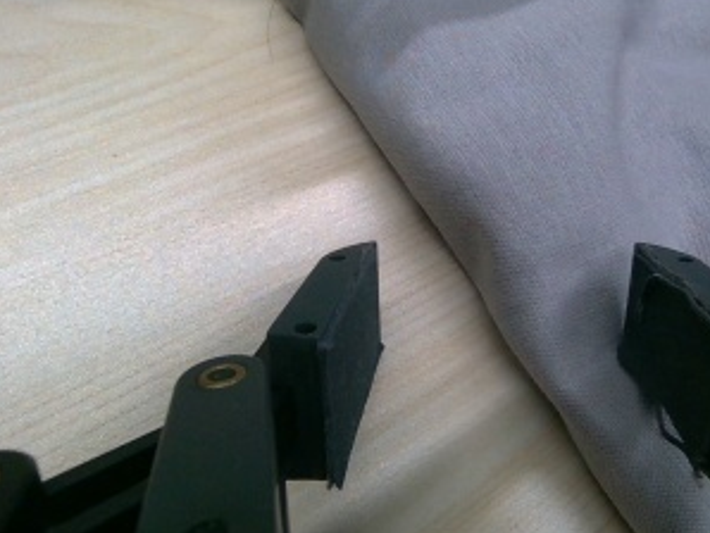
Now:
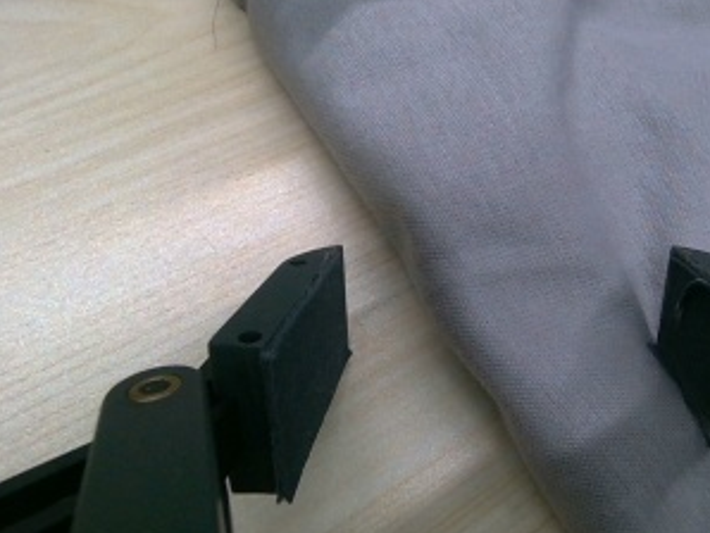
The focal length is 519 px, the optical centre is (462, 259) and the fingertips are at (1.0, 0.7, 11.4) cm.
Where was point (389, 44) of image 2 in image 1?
[461, 67]
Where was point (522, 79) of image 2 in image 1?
[587, 106]
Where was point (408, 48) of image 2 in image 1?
[479, 72]
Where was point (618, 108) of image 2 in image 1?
[665, 134]
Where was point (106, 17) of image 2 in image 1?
[162, 22]
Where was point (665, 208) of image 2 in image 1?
out of view
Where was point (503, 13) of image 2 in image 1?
[564, 42]
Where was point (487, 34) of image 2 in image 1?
[550, 62]
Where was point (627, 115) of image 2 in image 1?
[673, 140]
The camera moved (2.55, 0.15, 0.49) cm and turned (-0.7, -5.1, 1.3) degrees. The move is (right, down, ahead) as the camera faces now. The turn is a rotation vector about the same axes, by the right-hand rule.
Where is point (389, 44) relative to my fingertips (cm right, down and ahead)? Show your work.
Same point in image 1: (461, 67)
Lens distortion: small
Corrected for the turn = (461, 67) rotated by (0.7, 5.1, -1.3) degrees = (503, 59)
Parallax in x = 503 − 389 = 114 px
Pixels from centre = 503 − 462 = 41 px
Depth = (focal length × move right − pixels from centre × move ahead) / parallax = (519 × 2.55 − 41 × 0.49) / 114 = (1323.45 − 20.09) / 114 = 1303.36 / 114 = 11.4 cm
Right of the camera = (x − centre x) × depth / focal length = (389 − 462) × 11.4 / 519 = -1.6 cm
Down from the camera = (y − centre y) × depth / focal length = (44 − 259) × 11.4 / 519 = -4.7 cm
Offset = (right, down, depth) − fingertips = (-1.6, -4.7, 11.4) − (1.0, 0.7, 11.4) = (-2.6, -5.4, 0.0) cm
Between the fingers? no
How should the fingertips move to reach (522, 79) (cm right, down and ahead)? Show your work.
Same point in image 1: (587, 106)
Lens distortion: small
Corrected for the turn = (587, 106) rotated by (0.7, 5.1, -1.3) degrees = (634, 92)
Parallax in x = 634 − 522 = 112 px
Pixels from centre = 634 − 462 = 172 px
Depth = (focal length × move right − pixels from centre × move ahead) / parallax = (519 × 2.55 − 172 × 0.49) / 112 = (1323.45 − 84.28) / 112 = 1239.17 / 112 = 11.1 cm
Right of the camera = (x − centre x) × depth / focal length = (522 − 462) × 11.1 / 519 = 1.3 cm
Down from the camera = (y − centre y) × depth / focal length = (79 − 259) × 11.1 / 519 = -3.8 cm
Offset = (right, down, depth) − fingertips = (1.3, -3.8, 11.1) − (1.0, 0.7, 11.4) = (0.3, -4.5, -0.3) cm
Between the fingers? no
